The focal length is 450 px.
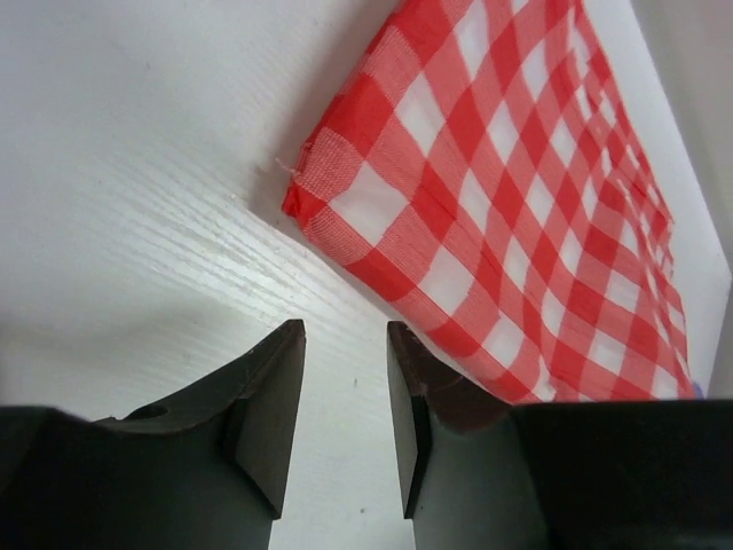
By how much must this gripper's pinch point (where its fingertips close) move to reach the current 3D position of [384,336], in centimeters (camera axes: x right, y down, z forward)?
(1.4, 1.4, 9.5)

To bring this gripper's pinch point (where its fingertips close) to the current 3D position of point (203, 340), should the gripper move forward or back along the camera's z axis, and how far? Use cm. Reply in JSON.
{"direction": "forward", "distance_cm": 3.2}

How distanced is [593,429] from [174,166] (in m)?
0.174

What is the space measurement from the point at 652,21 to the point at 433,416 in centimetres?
53.4

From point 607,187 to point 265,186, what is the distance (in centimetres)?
31.5

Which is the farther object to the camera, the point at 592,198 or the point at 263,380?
the point at 592,198

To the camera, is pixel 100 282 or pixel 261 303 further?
pixel 261 303

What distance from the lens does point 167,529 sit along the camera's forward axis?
0.056m

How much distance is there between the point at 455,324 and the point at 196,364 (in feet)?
0.443

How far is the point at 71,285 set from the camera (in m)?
0.152

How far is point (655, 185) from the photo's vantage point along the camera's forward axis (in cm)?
45.7

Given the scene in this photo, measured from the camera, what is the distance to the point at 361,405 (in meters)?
0.237

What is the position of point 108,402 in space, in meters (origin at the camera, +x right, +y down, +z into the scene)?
(-0.095, 0.044, 0.161)

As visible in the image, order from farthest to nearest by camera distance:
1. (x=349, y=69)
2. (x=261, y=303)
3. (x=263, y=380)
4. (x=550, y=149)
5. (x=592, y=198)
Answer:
(x=592, y=198)
(x=550, y=149)
(x=349, y=69)
(x=261, y=303)
(x=263, y=380)

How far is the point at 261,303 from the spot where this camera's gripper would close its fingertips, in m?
0.064

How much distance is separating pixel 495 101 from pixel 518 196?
0.216 feet

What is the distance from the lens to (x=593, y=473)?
0.102ft

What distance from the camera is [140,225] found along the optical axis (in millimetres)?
164

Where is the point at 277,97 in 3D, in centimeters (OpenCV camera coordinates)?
(-4.0, -8.0, 19.5)

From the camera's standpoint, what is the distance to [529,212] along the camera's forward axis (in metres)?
0.312

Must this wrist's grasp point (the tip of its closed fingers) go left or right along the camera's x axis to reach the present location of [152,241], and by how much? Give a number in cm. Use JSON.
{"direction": "left", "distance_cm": 7.5}

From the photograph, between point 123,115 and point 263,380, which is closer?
point 263,380

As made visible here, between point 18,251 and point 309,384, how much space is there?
0.415 ft

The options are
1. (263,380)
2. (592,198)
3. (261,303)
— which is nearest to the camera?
(263,380)

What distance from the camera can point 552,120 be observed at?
0.322 metres

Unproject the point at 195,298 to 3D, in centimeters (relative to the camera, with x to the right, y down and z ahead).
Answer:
(-7.0, 0.7, 17.9)

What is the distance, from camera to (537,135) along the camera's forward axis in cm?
31.0
